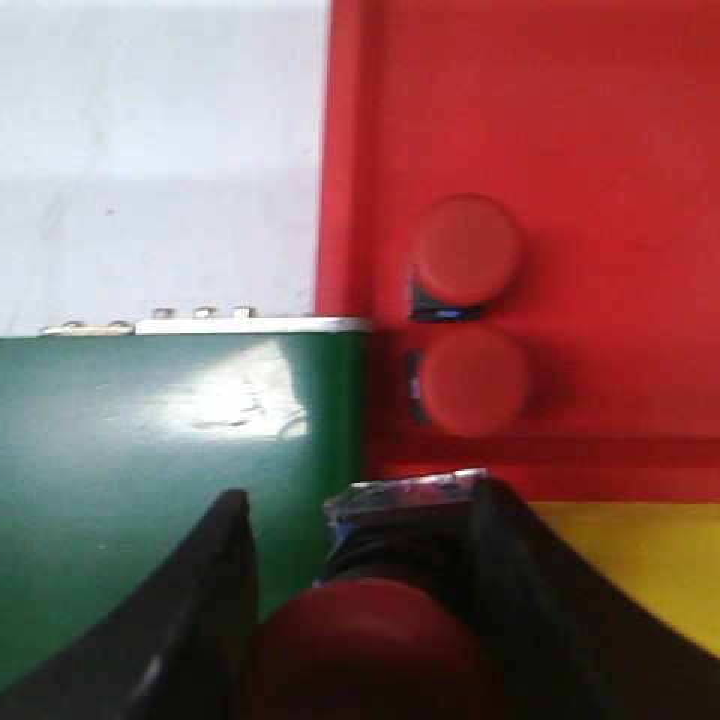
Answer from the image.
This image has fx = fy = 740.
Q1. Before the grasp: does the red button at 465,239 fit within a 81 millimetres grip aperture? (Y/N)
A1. Y

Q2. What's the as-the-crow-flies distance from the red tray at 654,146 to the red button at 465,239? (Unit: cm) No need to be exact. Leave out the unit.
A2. 13

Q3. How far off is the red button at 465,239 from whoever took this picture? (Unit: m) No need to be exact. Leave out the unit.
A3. 0.24

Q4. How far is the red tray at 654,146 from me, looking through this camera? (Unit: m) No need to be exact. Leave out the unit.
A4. 0.32

